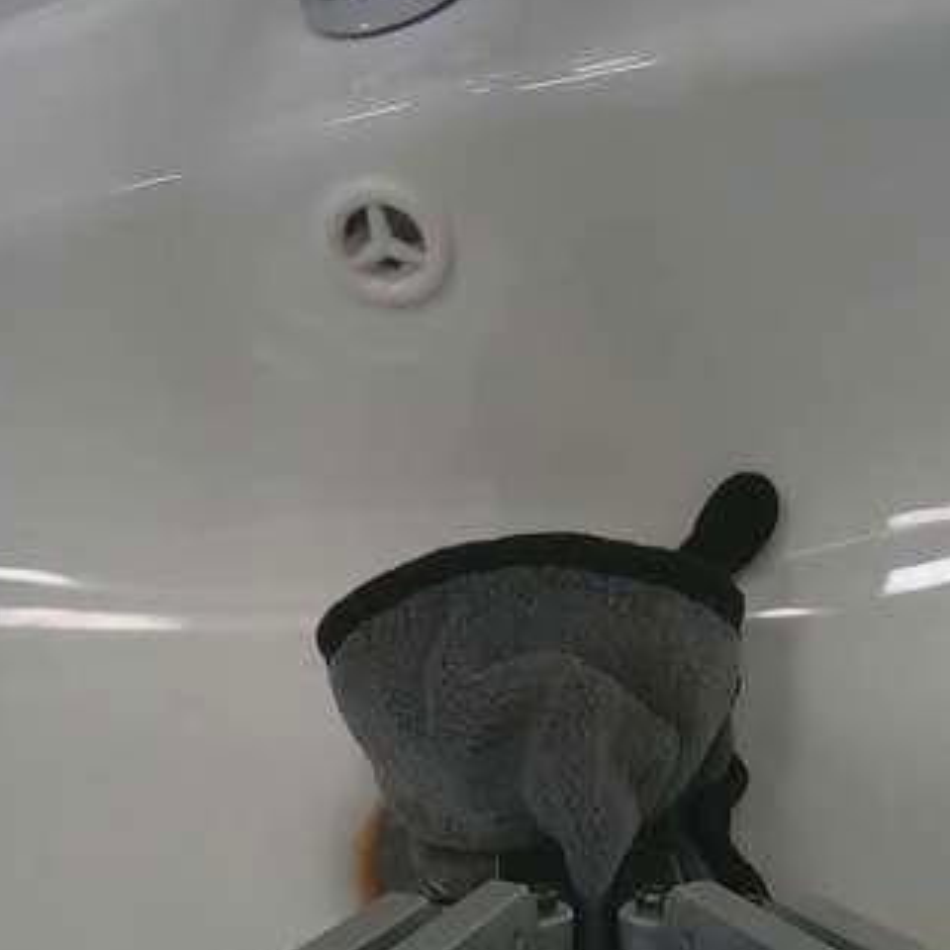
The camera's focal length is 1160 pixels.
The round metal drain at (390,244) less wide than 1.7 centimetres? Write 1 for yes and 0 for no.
0
